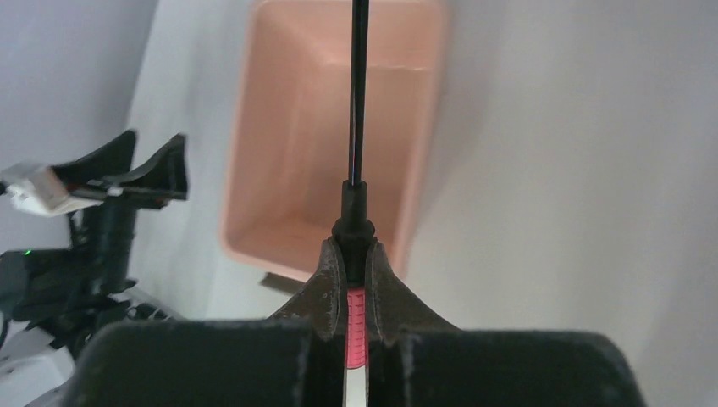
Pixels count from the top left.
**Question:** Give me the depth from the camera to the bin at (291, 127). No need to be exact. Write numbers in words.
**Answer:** Forty-eight centimetres

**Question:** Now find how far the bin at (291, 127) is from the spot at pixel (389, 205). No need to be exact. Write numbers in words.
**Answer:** Sixteen centimetres

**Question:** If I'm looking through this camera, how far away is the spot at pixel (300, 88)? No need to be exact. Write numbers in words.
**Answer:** Forty-eight centimetres

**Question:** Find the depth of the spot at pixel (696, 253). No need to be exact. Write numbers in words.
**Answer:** Thirty-eight centimetres

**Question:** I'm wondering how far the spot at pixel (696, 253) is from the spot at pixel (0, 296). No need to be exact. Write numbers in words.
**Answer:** Seventy-one centimetres

